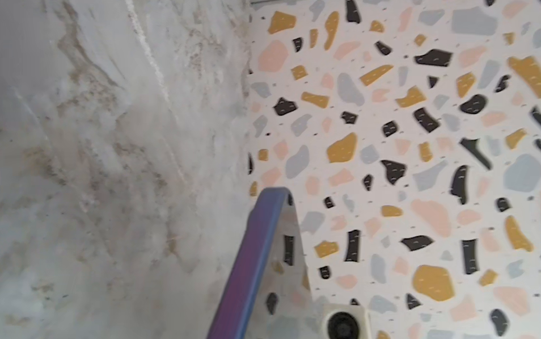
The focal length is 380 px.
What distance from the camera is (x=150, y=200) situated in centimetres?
33.0

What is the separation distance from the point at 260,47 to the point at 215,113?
0.899 feet

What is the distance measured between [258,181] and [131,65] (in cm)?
41.9

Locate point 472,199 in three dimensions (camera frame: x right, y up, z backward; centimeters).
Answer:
(32.7, -4.5, -64.8)

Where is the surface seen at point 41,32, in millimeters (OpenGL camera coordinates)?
(-134, 74, -214)

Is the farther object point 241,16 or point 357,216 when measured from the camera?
point 357,216

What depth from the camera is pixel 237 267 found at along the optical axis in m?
0.094

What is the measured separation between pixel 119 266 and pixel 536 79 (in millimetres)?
672

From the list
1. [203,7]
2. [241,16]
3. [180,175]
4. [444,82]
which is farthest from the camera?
[444,82]

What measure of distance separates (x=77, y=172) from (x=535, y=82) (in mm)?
687

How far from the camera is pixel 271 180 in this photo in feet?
2.284

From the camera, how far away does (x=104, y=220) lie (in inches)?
10.50

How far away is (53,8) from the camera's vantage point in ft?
0.729

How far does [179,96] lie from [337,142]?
363 millimetres

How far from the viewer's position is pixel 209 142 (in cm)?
46.7

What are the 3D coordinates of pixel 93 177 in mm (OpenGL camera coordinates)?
(-123, -5, -257)

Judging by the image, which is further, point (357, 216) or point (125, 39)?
point (357, 216)

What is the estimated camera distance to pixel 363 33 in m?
0.679

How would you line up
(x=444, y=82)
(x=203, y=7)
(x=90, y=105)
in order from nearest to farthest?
(x=90, y=105), (x=203, y=7), (x=444, y=82)

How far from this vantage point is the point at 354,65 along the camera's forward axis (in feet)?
2.233

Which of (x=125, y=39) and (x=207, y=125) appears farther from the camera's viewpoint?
(x=207, y=125)

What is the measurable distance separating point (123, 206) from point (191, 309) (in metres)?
0.167

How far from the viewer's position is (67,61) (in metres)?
0.232
